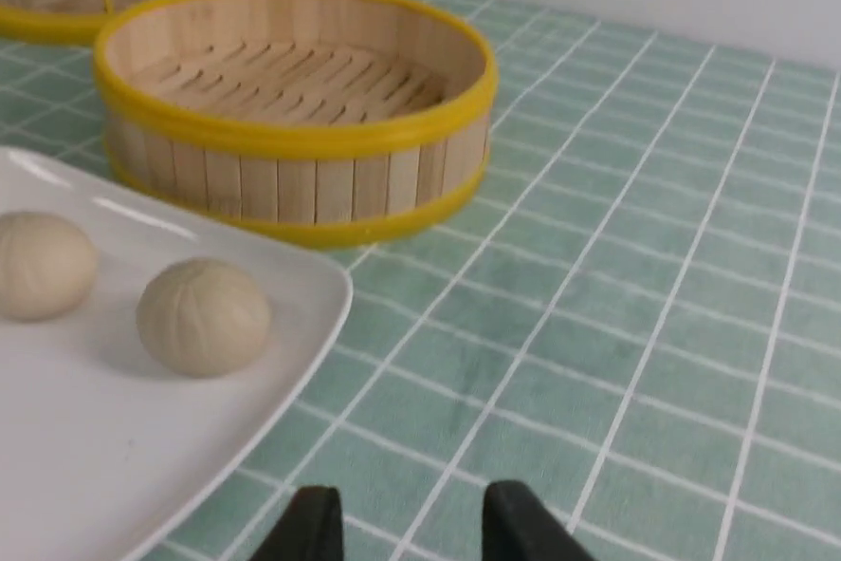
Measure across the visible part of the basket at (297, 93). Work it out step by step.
True span ~ 20.0 cm
Edges: (103, 97), (488, 129)
Span in the image = sqrt((488 - 103)**2 + (129 - 97)**2) = 386 px
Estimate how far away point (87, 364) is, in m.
0.35
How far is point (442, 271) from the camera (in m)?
0.43
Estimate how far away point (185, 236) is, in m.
0.42
